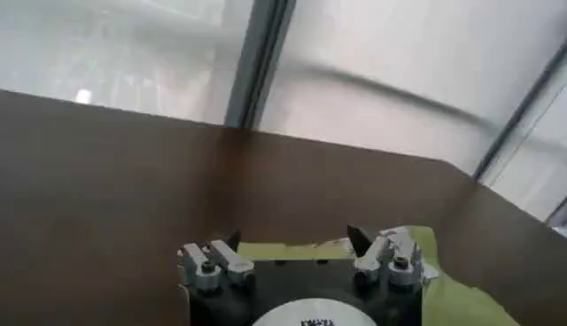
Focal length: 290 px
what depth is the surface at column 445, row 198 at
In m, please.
Looks like 0.647 m.
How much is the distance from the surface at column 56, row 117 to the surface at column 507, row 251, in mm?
~786 mm
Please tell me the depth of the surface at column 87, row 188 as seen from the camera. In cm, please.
32.5 cm, roughly.
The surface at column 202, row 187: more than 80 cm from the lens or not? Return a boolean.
False
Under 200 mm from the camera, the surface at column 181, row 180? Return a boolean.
False
